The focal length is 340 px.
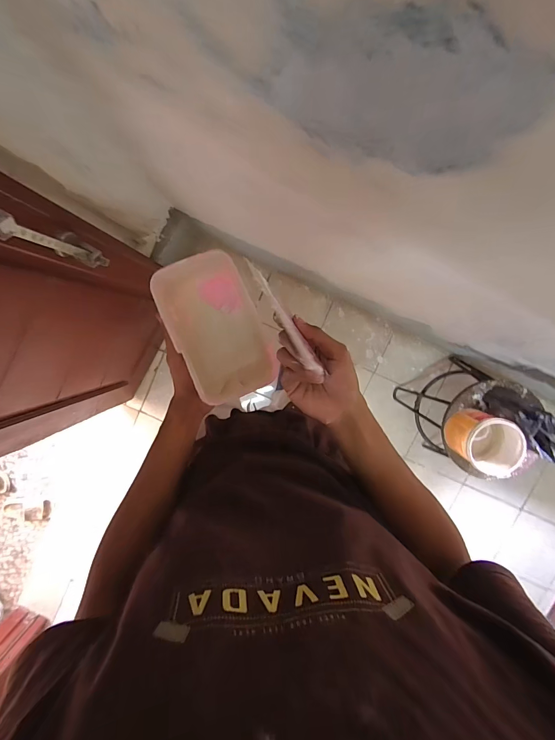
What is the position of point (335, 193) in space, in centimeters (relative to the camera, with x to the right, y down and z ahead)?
(9.7, -29.5, 57.5)

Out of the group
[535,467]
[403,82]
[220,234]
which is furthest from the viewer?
[535,467]

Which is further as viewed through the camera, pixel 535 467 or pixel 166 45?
pixel 535 467

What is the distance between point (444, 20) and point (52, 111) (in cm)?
67.6

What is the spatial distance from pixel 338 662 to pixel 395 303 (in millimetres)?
1250

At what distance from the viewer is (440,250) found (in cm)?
102.1

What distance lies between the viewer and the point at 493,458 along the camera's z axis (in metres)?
1.041

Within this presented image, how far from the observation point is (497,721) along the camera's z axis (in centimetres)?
18.5

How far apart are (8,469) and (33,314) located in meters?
1.303

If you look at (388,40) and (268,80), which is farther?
(268,80)

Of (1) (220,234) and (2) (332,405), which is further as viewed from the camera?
(1) (220,234)

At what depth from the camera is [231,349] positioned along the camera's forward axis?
501 mm

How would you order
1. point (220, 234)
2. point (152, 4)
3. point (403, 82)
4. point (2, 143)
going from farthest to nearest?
1. point (220, 234)
2. point (2, 143)
3. point (152, 4)
4. point (403, 82)

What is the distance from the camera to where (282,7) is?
286mm

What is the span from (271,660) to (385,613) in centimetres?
8.6

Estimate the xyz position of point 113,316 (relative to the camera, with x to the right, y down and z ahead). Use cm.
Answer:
(-49.9, -16.1, 104.7)

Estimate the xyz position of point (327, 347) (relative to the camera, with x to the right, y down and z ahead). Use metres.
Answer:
(0.055, -0.025, 0.382)

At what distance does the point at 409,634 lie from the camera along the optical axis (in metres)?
0.229

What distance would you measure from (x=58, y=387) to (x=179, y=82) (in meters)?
0.752

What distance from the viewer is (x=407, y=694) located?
18.9cm

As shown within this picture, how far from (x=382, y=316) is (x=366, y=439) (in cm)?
116.0

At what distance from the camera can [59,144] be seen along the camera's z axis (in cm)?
67.6

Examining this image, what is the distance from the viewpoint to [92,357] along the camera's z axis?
3.293ft
